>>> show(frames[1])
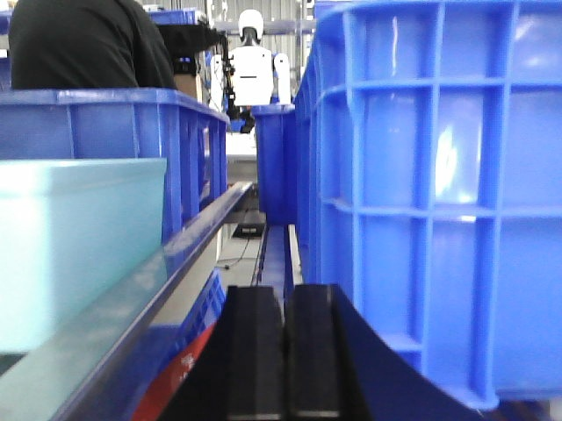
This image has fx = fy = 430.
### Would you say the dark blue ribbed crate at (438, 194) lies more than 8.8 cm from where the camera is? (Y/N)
Y

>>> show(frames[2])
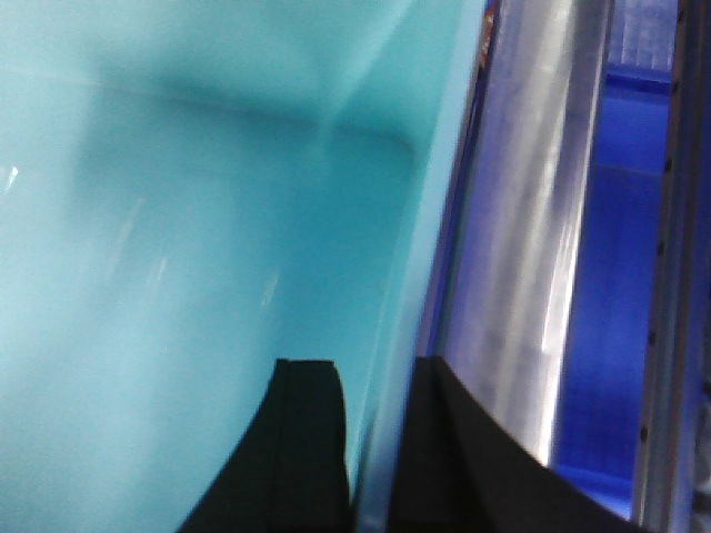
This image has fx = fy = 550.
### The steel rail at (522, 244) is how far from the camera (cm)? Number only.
21

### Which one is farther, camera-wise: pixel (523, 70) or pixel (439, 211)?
pixel (523, 70)

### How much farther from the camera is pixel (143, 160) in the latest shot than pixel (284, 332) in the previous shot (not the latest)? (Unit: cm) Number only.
12

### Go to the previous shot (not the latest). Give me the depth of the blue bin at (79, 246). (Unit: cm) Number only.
28

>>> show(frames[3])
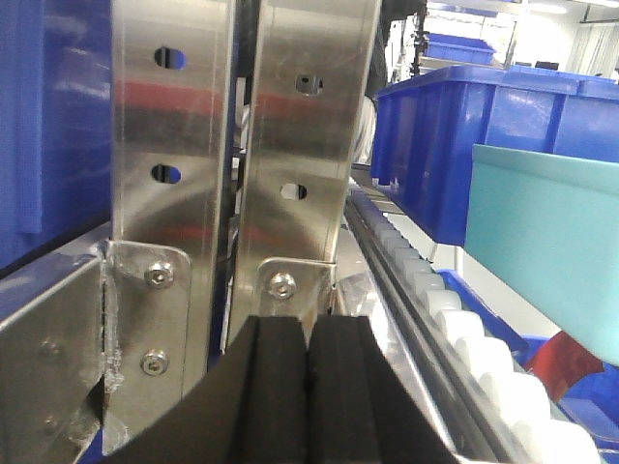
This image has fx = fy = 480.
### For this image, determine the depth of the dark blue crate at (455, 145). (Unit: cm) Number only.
47

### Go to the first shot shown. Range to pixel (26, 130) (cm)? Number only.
47

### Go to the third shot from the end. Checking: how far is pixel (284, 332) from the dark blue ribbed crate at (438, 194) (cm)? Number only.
13

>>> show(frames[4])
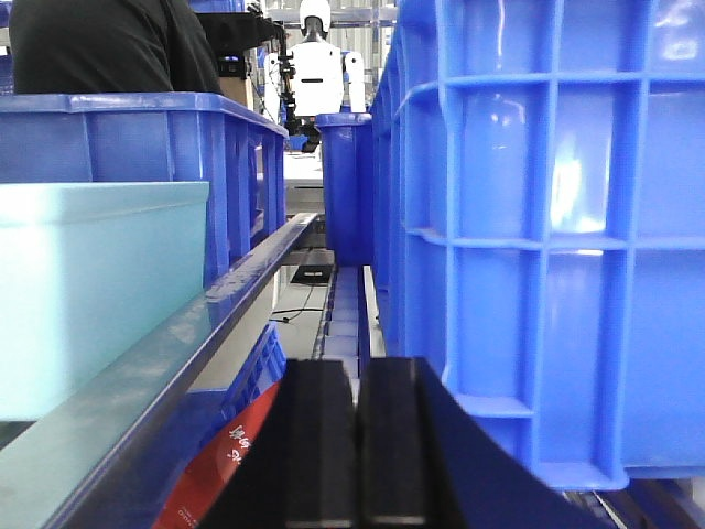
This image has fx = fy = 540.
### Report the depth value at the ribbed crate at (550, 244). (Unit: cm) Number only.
19

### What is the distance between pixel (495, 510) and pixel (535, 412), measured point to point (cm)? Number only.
14

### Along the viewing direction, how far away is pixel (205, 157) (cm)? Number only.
47

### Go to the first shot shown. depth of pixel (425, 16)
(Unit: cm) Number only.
18

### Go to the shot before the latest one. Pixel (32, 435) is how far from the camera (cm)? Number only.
19

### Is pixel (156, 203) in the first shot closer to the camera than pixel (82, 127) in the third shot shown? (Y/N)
N

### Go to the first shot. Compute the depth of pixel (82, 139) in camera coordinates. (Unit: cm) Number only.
47

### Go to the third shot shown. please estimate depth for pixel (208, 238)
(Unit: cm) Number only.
22

